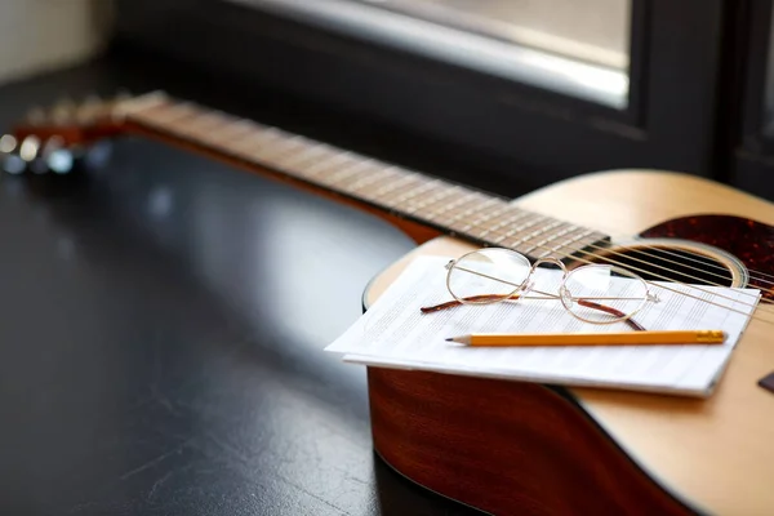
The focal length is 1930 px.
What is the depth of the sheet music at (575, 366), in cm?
111.1
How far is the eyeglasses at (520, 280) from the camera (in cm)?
116.3
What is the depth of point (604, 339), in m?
1.10
